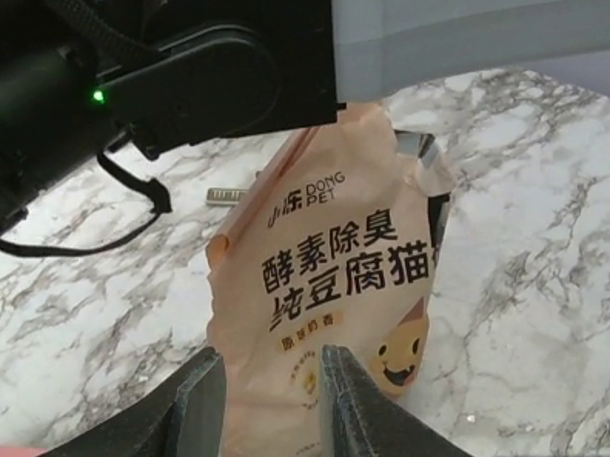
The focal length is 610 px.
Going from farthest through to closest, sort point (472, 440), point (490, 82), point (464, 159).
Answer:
point (490, 82) > point (464, 159) > point (472, 440)

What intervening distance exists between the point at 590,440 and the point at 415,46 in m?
0.391

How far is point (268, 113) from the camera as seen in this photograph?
8.11 inches

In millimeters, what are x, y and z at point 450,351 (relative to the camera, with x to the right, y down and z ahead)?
(130, 111, 534)

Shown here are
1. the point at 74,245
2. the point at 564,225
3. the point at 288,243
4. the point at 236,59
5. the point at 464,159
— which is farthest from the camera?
the point at 464,159

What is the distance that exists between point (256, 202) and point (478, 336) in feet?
0.996

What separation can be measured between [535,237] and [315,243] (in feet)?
1.119

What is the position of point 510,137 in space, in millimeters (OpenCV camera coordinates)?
(247, -108, 738)

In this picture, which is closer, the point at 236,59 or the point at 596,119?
the point at 236,59

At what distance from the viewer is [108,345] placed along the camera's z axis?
570mm

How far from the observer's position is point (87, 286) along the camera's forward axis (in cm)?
62.6

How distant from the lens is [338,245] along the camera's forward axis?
38.4cm

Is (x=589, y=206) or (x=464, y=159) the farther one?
(x=464, y=159)

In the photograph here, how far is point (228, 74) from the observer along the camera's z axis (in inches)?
7.60

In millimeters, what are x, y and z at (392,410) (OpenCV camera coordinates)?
(14, 30, 97)

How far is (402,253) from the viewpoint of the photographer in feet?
1.306

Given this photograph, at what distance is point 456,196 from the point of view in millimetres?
674

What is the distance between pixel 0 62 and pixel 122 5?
46mm

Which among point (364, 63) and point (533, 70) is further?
point (533, 70)

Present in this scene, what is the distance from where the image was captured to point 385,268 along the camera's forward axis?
0.399 metres

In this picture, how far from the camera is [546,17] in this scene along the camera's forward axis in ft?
0.702

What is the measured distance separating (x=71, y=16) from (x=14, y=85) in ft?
0.117

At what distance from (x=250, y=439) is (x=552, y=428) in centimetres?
24.9
